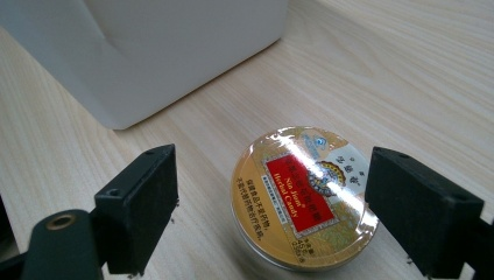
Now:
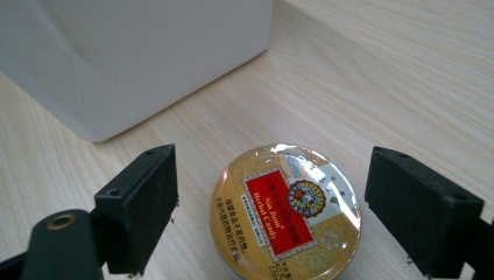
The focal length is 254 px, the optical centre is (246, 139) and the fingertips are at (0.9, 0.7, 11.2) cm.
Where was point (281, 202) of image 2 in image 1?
[301, 182]
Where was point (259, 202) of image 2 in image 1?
[279, 182]
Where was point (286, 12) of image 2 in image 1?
[298, 1]
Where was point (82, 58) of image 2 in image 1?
[111, 46]
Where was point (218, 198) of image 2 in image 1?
[239, 179]
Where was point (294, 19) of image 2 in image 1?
[306, 7]
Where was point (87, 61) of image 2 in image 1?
[117, 49]
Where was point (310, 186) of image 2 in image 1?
[329, 166]
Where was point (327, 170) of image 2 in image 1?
[346, 152]
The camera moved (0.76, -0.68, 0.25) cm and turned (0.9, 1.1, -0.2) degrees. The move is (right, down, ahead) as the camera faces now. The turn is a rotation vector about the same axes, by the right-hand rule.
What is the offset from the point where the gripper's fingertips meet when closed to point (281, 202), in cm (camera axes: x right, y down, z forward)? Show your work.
Same point in image 1: (301, 182)
Lens distortion: small
Without the rotation = (301, 182) rotated by (-0.9, -1.1, 0.2) degrees = (296, 186)
Parallax in y = 186 - 202 = -16 px
Pixels from centre = 186 - 139 = 47 px
Depth = (focal length · move down - pixels from centre · move ahead) / parallax = (254 · (-0.68) - 47 · 0.25) / (-16) = (-172.72 - 11.75) / (-16) = -184.47 / (-16) = 11.5 cm
Right of the camera = (x - centre x) · depth / focal length = (281 - 246) · 11.5 / 254 = 1.6 cm
Down from the camera = (y - centre y) · depth / focal length = (202 - 139) · 11.5 / 254 = 2.9 cm
From the fingertips = (right, down, depth) - fingertips = (1.6, 2.9, 11.5) - (0.9, 0.7, 11.2) = (0.7, 2.2, 0.3) cm
Between the fingers? no
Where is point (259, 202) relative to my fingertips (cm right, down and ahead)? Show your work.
Same point in image 1: (279, 182)
Lens distortion: small
Without the rotation = (279, 182) rotated by (-0.9, -1.1, 0.2) degrees = (274, 186)
Parallax in y = 186 - 202 = -16 px
Pixels from centre = 186 - 139 = 47 px
Depth = (focal length · move down - pixels from centre · move ahead) / parallax = (254 · (-0.68) - 47 · 0.25) / (-16) = (-172.72 - 11.75) / (-16) = -184.47 / (-16) = 11.5 cm
Right of the camera = (x - centre x) · depth / focal length = (259 - 246) · 11.5 / 254 = 0.6 cm
Down from the camera = (y - centre y) · depth / focal length = (202 - 139) · 11.5 / 254 = 2.9 cm
From the fingertips = (right, down, depth) - fingertips = (0.6, 2.9, 11.5) - (0.9, 0.7, 11.2) = (-0.3, 2.2, 0.3) cm
Between the fingers? no
